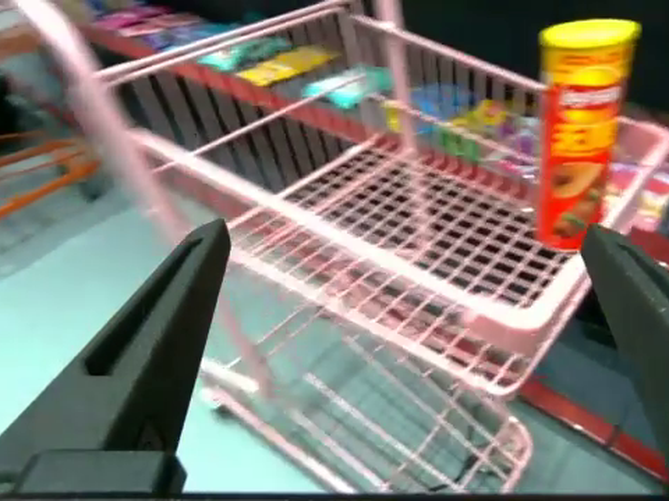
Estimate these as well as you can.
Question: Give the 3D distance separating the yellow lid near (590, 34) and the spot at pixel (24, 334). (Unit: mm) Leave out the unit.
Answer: 1549

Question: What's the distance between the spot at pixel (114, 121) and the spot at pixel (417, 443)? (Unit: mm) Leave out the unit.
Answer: 784

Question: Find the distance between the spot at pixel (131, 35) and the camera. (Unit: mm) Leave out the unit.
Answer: 1338

